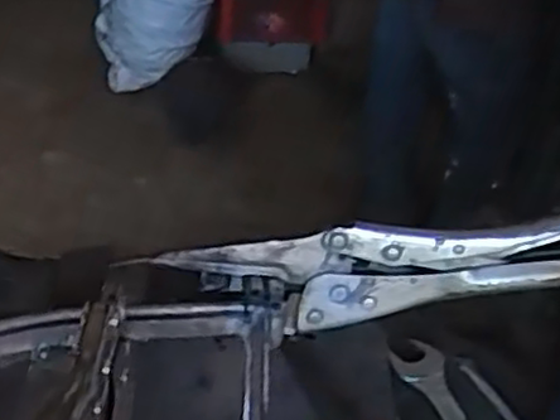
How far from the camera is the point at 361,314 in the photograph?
15.48 inches

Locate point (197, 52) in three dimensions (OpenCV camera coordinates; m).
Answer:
(-0.235, -0.447, 2.438)

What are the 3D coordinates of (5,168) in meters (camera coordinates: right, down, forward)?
(-0.684, -0.104, 2.139)

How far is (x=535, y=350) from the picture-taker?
23.86 inches

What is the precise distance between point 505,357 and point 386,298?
236 mm

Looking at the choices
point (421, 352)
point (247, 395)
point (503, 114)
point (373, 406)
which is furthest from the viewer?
point (503, 114)

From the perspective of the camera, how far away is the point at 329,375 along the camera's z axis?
522mm

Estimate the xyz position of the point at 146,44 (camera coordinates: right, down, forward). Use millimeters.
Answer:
(-377, -468, 2434)

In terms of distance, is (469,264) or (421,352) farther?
(421,352)

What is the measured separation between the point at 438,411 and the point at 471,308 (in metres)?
0.170

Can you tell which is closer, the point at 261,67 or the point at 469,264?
the point at 469,264

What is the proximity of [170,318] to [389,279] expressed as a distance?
0.099 meters

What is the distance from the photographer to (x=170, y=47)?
2423 millimetres

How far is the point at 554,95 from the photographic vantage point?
2039mm

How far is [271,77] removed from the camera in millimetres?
2484

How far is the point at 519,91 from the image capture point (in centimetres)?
208.8

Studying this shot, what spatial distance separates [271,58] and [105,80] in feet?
1.705

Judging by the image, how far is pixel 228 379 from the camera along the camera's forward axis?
1.643 ft

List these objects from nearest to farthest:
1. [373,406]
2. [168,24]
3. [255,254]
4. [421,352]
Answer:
[255,254], [373,406], [421,352], [168,24]

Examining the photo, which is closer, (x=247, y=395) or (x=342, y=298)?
(x=247, y=395)

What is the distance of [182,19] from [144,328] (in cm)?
211.7

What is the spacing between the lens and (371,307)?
0.391 metres

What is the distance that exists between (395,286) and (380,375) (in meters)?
0.153
